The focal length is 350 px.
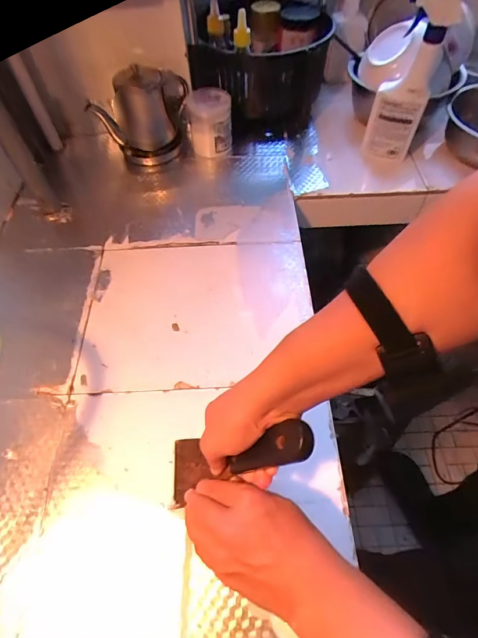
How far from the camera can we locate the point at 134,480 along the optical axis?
398mm

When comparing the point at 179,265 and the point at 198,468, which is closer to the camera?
the point at 198,468

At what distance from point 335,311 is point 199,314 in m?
0.273

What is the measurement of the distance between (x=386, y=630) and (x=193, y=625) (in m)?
0.190

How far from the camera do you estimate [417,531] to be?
3.194 ft

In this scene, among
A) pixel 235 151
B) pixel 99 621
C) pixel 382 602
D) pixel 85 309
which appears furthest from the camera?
pixel 235 151

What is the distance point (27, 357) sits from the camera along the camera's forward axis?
0.478 metres

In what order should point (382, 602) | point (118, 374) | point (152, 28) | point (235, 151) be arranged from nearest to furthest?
1. point (382, 602)
2. point (118, 374)
3. point (152, 28)
4. point (235, 151)

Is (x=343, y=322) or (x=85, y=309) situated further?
(x=85, y=309)

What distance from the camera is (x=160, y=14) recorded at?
54.4 cm

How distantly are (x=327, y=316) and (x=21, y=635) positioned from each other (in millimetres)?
406

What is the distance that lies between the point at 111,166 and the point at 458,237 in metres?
0.695

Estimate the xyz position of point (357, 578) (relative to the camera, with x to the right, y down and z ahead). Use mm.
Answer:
(87, 191, 258)

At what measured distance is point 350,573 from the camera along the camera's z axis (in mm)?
261

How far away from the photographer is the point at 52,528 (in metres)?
0.375

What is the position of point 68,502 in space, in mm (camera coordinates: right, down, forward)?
(-188, 202, 387)

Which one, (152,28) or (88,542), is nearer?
(88,542)

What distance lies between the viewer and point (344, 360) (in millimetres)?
262

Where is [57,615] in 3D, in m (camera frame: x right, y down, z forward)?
(-0.174, 0.284, 0.336)

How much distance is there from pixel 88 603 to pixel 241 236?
1.677 feet

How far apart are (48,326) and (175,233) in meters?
0.247

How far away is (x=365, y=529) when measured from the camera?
0.995 meters

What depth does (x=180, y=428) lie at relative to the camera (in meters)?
0.424
